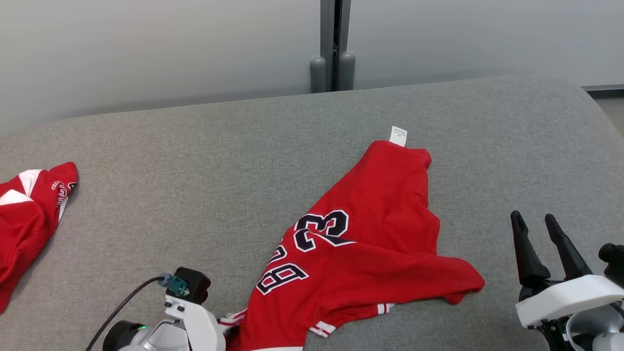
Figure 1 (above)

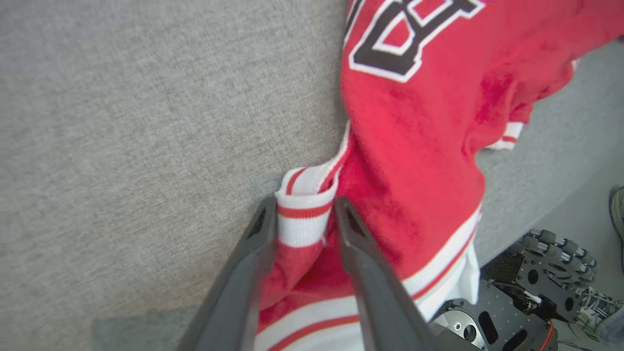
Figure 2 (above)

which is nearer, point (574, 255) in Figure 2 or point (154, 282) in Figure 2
Point (154, 282) in Figure 2, by the look of it.
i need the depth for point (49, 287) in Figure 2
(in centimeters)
9.2cm from the camera.
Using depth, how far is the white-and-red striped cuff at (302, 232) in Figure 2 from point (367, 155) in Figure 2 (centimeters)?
Estimated: 4.2cm.
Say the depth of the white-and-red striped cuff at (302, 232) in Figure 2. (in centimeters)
About 9.6cm from the camera.
